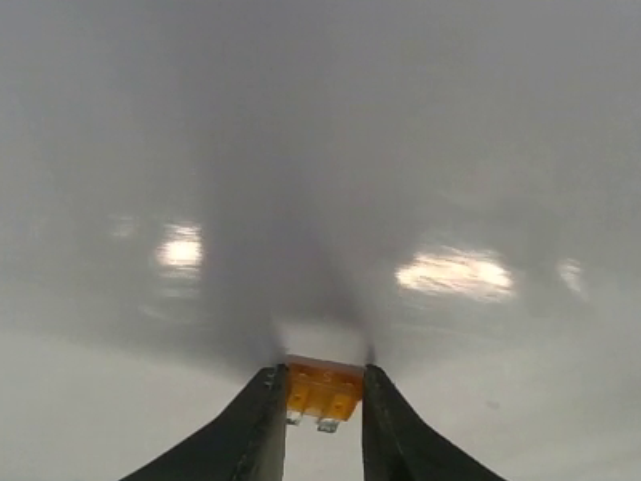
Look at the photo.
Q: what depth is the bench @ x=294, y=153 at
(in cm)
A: 12.3
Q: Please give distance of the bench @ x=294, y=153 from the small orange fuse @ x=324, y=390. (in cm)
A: 5.8
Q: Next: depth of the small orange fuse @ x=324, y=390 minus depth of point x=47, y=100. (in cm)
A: 3.0
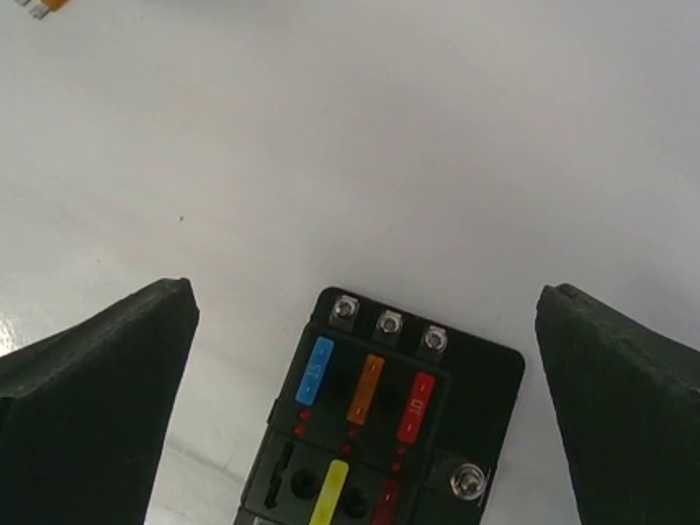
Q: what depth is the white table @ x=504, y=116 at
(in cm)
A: 22.5
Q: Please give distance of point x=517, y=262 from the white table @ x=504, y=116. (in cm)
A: 5.3
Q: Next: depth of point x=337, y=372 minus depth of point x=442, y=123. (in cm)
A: -3.7
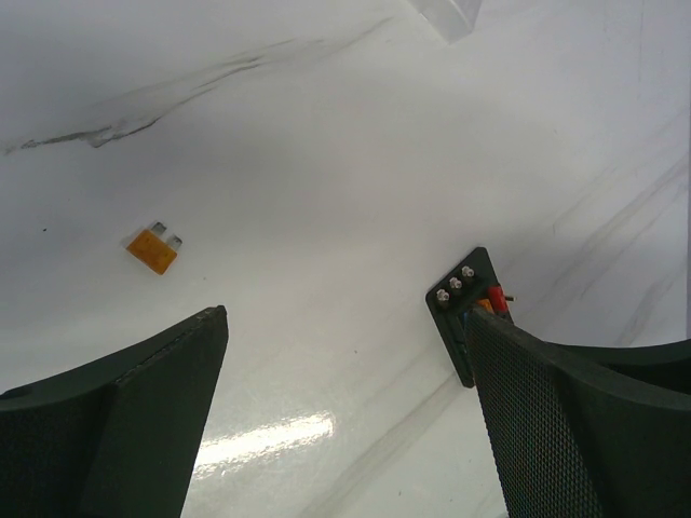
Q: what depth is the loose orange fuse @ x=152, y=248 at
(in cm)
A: 19.2
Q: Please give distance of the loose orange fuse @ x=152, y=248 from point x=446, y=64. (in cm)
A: 23.5
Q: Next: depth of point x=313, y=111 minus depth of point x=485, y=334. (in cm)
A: 11.4
